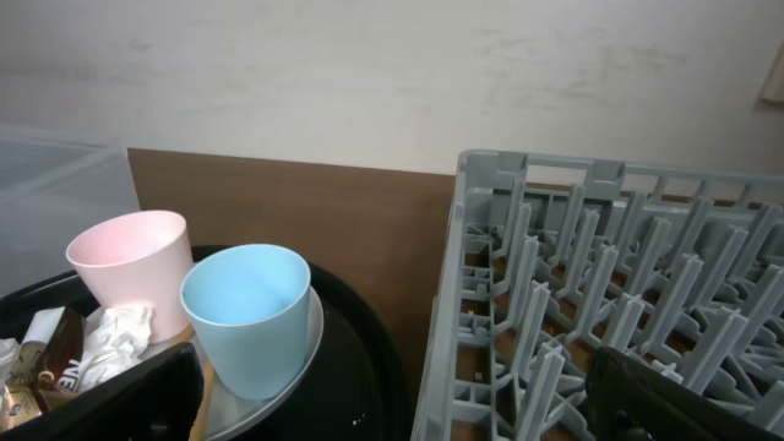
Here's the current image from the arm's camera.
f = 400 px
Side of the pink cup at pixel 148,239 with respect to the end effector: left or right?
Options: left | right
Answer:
left
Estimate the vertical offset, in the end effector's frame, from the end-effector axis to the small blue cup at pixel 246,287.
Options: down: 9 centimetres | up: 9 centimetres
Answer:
down: 9 centimetres
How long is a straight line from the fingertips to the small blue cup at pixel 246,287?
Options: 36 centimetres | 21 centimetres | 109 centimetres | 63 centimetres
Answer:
21 centimetres
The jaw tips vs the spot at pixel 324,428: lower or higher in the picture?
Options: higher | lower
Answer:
higher
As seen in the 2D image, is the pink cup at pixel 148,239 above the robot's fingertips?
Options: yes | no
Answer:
yes
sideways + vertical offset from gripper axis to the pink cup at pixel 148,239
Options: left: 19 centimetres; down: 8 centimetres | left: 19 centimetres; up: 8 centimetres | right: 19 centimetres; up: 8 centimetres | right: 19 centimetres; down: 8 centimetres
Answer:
left: 19 centimetres; down: 8 centimetres
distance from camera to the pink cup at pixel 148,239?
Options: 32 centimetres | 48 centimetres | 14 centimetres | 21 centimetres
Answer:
32 centimetres
